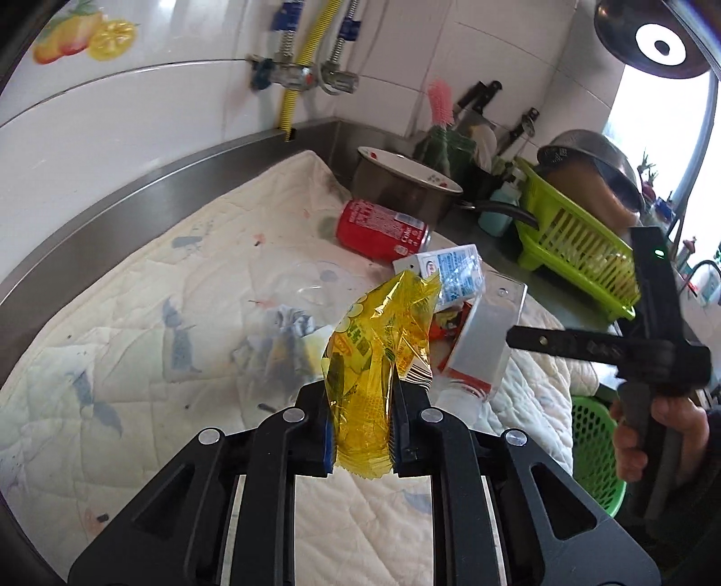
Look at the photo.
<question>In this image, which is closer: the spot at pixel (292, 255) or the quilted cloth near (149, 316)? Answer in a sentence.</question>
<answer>In the comparison between the spot at pixel (292, 255) and the quilted cloth near (149, 316), the closer to the camera is the quilted cloth near (149, 316).</answer>
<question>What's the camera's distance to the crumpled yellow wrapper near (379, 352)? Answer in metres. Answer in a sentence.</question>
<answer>From the lens, the crumpled yellow wrapper near (379, 352) is about 0.095 metres away.</answer>
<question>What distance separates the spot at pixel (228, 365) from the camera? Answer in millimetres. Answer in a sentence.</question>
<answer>The spot at pixel (228, 365) is at a depth of 209 millimetres.</answer>
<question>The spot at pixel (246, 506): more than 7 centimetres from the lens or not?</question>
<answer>no</answer>
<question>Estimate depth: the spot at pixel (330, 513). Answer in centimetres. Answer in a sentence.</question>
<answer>The distance from the camera to the spot at pixel (330, 513) is 14.8 centimetres.</answer>
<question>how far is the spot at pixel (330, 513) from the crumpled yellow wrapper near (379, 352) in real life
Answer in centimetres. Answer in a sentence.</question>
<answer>A string stretched from the crumpled yellow wrapper near (379, 352) to the spot at pixel (330, 513) would measure 14.8 centimetres.</answer>
